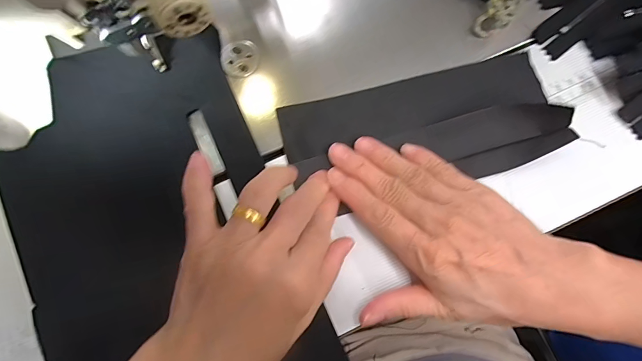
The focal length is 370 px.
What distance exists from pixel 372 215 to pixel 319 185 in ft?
0.12

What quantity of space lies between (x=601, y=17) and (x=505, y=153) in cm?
12.1

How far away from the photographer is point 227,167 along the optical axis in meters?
0.24

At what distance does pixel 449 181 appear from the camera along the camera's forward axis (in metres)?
0.23

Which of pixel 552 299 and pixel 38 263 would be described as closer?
pixel 552 299

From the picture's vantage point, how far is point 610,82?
0.25 meters

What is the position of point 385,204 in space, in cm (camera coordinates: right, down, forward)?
(3.9, 1.4, 22.1)

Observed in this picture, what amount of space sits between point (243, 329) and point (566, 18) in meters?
0.30

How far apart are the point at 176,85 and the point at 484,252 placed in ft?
0.73

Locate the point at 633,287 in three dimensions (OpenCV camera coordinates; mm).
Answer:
(171, 58, 200)

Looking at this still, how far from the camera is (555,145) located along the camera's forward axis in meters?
0.24

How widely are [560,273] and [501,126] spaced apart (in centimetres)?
10.4

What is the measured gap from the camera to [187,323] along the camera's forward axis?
0.17 m

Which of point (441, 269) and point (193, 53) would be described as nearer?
point (441, 269)

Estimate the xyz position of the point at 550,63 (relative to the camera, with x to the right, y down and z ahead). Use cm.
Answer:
(16.4, -8.3, 26.0)

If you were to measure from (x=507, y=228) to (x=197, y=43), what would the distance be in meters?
0.23

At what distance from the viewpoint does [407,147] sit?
9.45 inches

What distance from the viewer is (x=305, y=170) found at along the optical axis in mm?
240

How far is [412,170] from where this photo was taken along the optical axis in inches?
9.04

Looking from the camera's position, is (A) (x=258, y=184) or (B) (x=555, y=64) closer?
(A) (x=258, y=184)

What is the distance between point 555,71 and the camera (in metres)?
0.26

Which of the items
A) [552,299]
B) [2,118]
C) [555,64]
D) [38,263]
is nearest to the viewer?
[2,118]

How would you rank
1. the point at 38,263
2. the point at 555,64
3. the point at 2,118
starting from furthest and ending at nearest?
the point at 555,64
the point at 38,263
the point at 2,118
